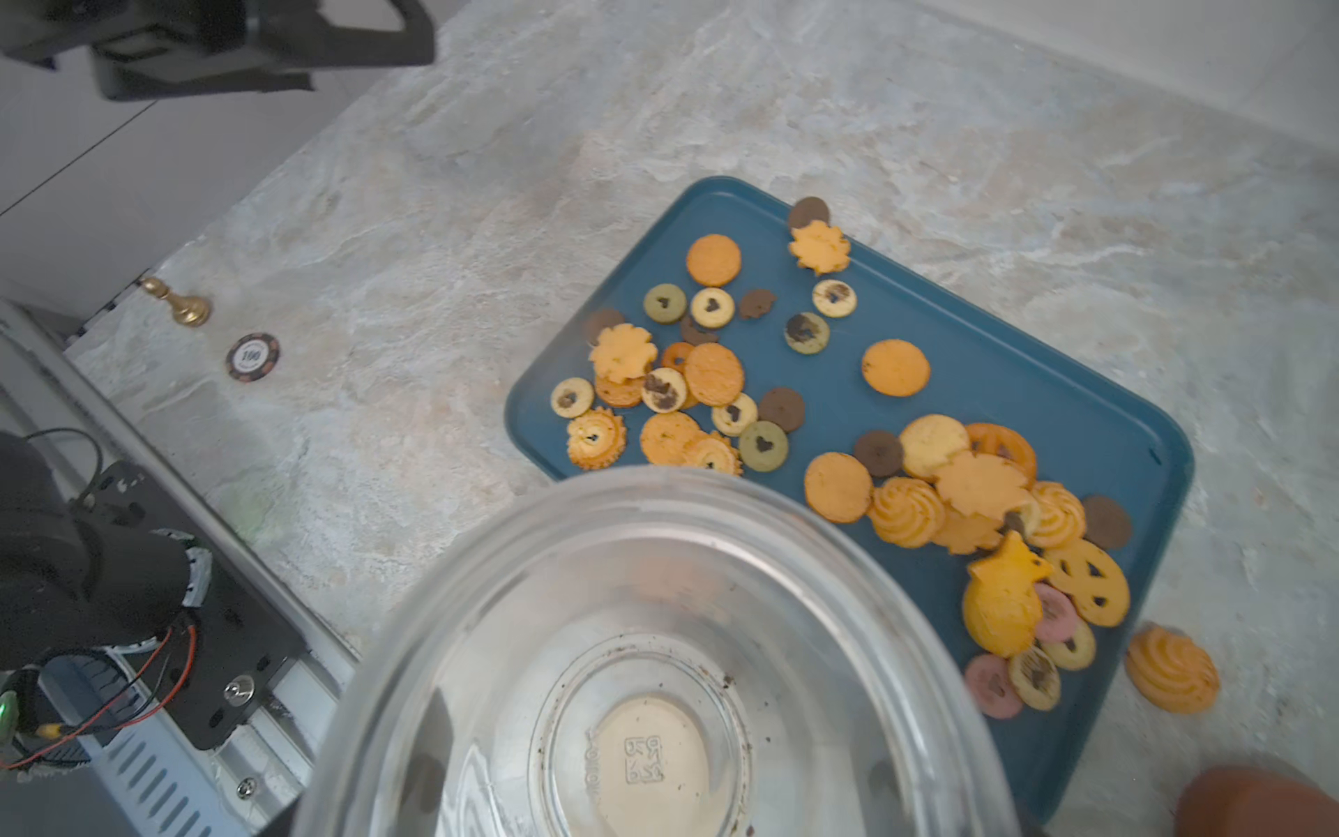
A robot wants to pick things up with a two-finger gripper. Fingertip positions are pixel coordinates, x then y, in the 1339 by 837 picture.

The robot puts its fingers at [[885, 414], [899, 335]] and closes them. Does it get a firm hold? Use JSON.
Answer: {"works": true}

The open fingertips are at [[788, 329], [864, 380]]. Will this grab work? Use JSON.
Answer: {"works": false, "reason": "finger_hits_object"}

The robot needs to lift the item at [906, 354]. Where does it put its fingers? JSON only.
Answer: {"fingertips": [[853, 345], [931, 403]]}

